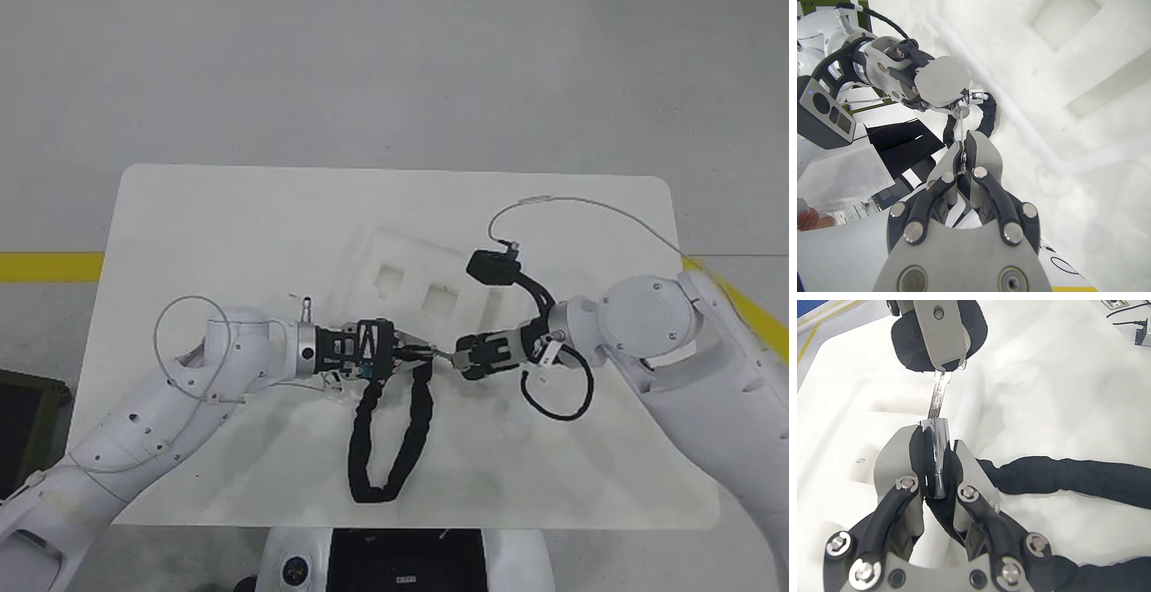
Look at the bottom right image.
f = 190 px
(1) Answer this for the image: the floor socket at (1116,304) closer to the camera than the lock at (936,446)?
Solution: No
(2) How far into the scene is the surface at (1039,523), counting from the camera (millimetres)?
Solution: 181mm
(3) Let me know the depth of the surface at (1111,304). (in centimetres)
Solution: 124.2cm
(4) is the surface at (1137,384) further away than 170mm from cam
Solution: Yes
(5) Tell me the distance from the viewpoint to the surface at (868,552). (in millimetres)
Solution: 58mm
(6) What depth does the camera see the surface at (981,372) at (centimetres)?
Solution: 23.4cm
